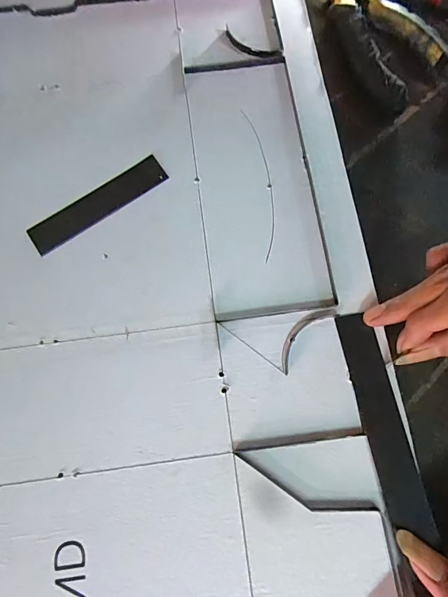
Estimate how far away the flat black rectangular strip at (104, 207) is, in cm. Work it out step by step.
Opposite edges: (33, 244), (161, 166)
Physical size: about 10.7 cm
Apparent size = sqrt((161 - 33)^2 + (244 - 166)^2) = 150 px
Focal length: about 370 px
Depth = focal length * physical size / apparent size = 370 * 10.7 / 150 = 26.4 cm
